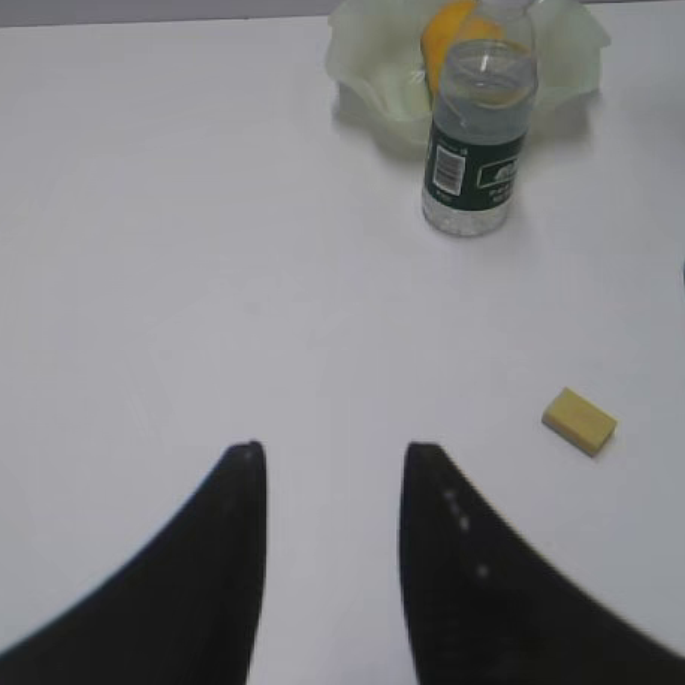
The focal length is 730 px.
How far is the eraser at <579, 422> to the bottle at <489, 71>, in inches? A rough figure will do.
approximately 8in
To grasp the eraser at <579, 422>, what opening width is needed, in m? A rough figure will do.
approximately 0.02m
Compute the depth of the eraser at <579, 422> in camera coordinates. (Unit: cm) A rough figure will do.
approximately 39cm
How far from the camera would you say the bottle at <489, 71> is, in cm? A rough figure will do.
approximately 41cm
